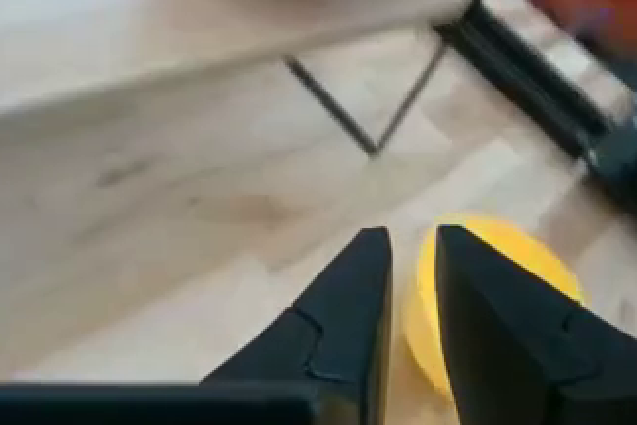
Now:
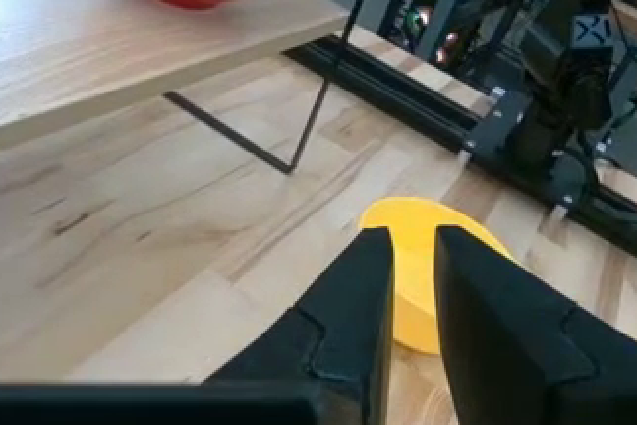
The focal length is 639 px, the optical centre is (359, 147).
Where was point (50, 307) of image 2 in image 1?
[77, 266]
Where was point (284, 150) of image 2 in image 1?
[375, 126]
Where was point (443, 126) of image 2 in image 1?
[566, 127]
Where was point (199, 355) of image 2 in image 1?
[213, 349]
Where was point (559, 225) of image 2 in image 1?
out of view
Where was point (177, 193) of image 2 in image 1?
[246, 158]
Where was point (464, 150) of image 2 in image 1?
[583, 161]
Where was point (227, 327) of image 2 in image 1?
[252, 326]
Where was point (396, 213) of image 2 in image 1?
hidden
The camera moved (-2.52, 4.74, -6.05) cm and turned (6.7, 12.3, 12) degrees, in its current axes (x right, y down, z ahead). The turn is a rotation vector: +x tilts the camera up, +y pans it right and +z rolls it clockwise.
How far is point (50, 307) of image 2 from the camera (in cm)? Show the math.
In image 1: (77, 266)
Lens distortion: small
With the camera's turn undone = (77, 266) rotated by (-6.7, -12.3, -12) degrees = (-75, 449)
Parallax in y = 449 - 307 = 142 px
Pixels from centre = 449 - 147 = 302 px
Depth = (focal length * move down - pixels from centre * move ahead) / parallax = (639 * 4.74 - 302 * (-6.05)) / 142 = (3028.86 - (-1827.1)) / 142 = 4855.96 / 142 = 34.2 cm
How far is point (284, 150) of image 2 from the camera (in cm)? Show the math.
In image 1: (375, 126)
Lens distortion: small
With the camera's turn undone = (375, 126) rotated by (-6.7, -12.3, -12) degrees = (240, 213)
Parallax in y = 213 - 150 = 63 px
Pixels from centre = 213 - 147 = 66 px
Depth = (focal length * move down - pixels from centre * move ahead) / parallax = (639 * 4.74 - 66 * (-6.05)) / 63 = (3028.86 - (-399.3)) / 63 = 3428.16 / 63 = 54.4 cm
